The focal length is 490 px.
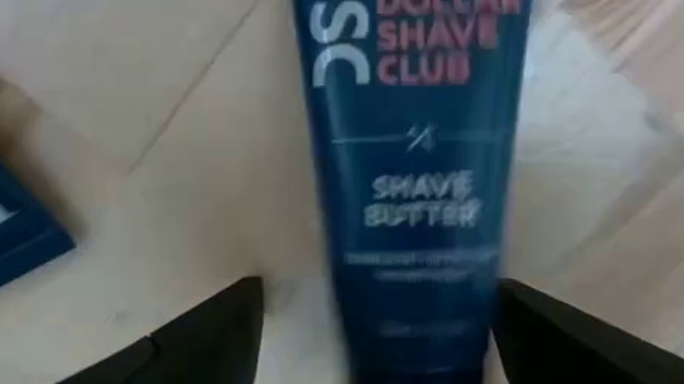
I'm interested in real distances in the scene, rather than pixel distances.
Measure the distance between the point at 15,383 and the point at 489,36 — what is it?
136 millimetres

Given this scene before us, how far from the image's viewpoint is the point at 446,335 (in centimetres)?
9.3

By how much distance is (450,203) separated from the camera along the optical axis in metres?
0.09

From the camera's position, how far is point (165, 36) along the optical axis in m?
0.10

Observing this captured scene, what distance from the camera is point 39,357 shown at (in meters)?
0.12

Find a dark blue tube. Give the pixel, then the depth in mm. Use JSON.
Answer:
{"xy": [410, 198], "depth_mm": 87}

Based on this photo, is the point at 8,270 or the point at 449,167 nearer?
the point at 449,167

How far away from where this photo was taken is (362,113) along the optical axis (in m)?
0.08

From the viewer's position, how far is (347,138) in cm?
8.6

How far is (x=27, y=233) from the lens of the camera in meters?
0.10

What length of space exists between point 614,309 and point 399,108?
0.261 feet

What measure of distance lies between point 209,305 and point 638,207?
96mm

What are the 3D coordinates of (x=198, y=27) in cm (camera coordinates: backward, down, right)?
(-9.7, -3.3, -2.9)

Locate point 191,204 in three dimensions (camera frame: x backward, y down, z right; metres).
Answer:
(-0.107, 0.003, -0.034)

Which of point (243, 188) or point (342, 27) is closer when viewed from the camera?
point (342, 27)

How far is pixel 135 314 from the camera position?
114 millimetres

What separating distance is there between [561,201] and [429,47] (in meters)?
0.05
